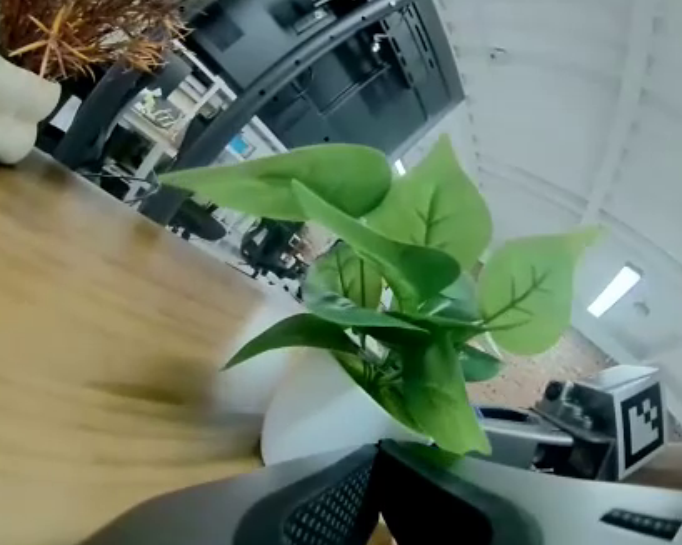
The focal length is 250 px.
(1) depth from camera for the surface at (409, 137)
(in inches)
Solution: 31.6
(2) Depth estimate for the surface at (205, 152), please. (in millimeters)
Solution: 440
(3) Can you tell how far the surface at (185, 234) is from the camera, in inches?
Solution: 68.9
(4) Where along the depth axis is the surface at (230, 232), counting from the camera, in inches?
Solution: 111.9
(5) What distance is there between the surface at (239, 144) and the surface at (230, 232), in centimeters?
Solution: 95.3
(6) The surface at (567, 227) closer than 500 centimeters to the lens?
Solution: yes
